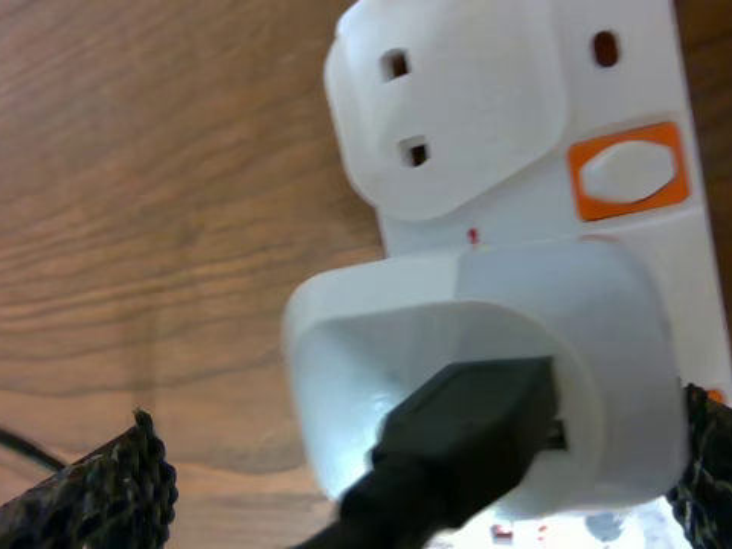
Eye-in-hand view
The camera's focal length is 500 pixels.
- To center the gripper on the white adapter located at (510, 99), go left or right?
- Should be right.
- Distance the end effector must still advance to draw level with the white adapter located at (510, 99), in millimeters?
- 29 millimeters from the fingertips.
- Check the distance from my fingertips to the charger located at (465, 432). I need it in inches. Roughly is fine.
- Close to 2 inches.
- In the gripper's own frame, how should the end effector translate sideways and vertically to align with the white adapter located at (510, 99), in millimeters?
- Go 22 millimeters right and 62 millimeters up.
